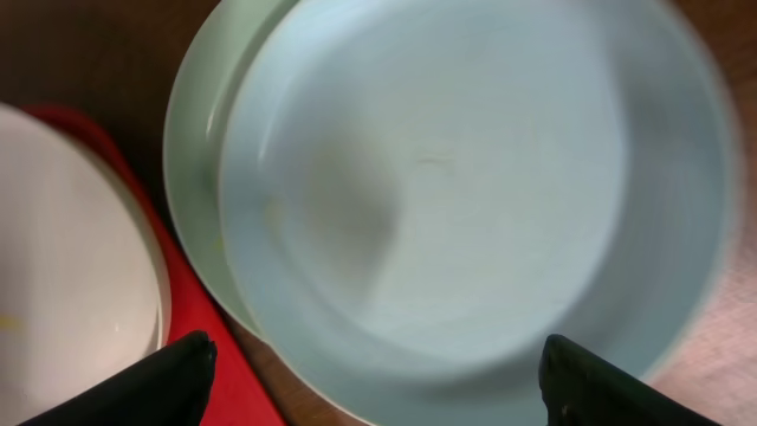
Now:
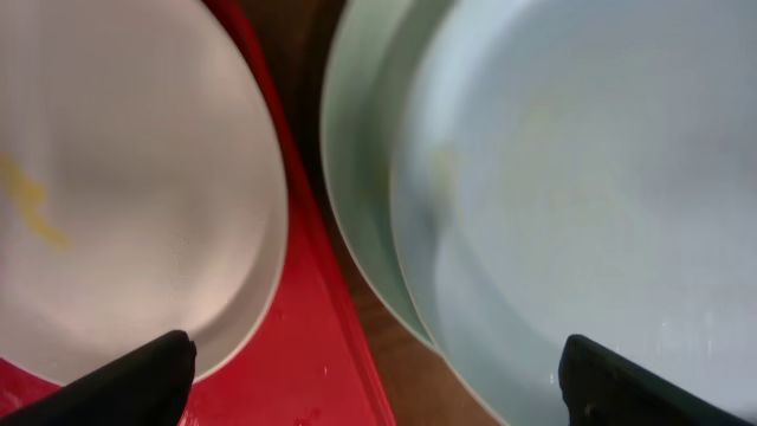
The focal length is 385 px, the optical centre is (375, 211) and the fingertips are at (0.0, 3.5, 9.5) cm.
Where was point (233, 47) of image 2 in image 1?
[83, 155]
